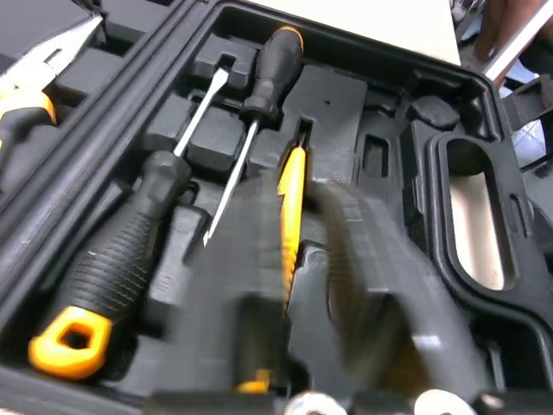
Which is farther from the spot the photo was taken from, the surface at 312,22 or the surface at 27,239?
The surface at 312,22.

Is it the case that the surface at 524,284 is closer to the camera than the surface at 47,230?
No.

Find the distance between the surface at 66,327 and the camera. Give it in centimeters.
9.8cm.

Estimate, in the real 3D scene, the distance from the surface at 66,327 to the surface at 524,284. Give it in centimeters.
16.6cm.

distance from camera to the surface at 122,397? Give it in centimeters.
9.7cm.

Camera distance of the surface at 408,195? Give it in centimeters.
16.7cm.

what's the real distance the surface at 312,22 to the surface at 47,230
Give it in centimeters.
20.1cm.

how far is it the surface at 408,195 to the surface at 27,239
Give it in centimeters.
15.8cm.

